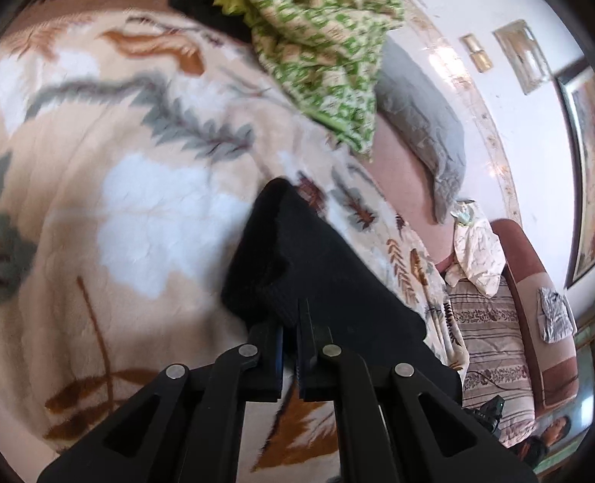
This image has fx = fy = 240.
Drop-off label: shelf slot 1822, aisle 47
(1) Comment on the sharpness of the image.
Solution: The image is somewhat soft, with fine details slightly blurred.
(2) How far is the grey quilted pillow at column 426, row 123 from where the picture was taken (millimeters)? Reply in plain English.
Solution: 519 millimetres.
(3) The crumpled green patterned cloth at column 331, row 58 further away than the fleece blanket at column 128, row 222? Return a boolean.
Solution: True
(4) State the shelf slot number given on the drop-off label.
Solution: The shelf slot number is 1822.
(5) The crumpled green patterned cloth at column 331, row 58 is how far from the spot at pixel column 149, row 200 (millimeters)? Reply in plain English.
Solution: Looks like 463 millimetres.
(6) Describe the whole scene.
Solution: A black gripper reaches over a cream blanket with a leafy print, where a dark piece of fabric is lying. Behind it are a green and white patterned cloth, a grey pillow and striped seating. Framed items hang on the pale wall at the right, and the view is tilted.
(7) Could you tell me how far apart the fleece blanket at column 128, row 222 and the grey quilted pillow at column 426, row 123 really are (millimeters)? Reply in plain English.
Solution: Looks like 689 millimetres.
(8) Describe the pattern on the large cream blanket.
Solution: Leaves and floral shapes
